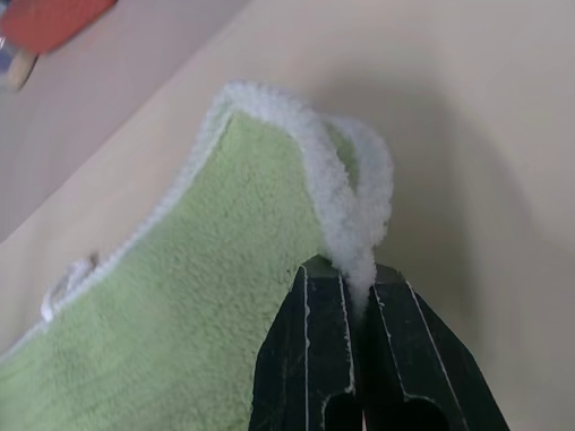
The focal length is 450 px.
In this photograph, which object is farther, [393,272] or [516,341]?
[516,341]

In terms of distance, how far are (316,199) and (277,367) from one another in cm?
3.8

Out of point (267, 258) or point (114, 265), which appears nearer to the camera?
point (267, 258)

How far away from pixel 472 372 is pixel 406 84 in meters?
0.109

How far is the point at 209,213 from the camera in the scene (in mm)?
140

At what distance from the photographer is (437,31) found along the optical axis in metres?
0.147

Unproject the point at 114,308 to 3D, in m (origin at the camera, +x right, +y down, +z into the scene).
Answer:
(-0.066, 0.035, 0.172)

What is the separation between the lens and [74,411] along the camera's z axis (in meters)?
0.175

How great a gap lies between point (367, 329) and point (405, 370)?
0.53 inches

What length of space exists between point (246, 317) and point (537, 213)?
78mm

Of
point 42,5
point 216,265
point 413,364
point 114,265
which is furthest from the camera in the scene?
point 42,5

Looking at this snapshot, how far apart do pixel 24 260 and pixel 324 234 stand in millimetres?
381

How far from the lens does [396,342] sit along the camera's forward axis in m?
0.065

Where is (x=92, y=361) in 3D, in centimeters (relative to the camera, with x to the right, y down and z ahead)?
(-7.6, 5.7, 17.6)

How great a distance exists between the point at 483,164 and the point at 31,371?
0.707 ft

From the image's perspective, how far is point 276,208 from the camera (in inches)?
4.70

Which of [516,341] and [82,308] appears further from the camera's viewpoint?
[82,308]

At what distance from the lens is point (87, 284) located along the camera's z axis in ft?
0.632

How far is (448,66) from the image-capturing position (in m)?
0.140

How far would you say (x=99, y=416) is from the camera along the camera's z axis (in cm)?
15.9

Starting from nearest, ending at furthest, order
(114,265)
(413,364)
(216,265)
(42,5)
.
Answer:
1. (413,364)
2. (216,265)
3. (114,265)
4. (42,5)

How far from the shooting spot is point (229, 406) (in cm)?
10.7

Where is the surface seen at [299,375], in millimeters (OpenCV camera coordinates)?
(2, 22, 60)
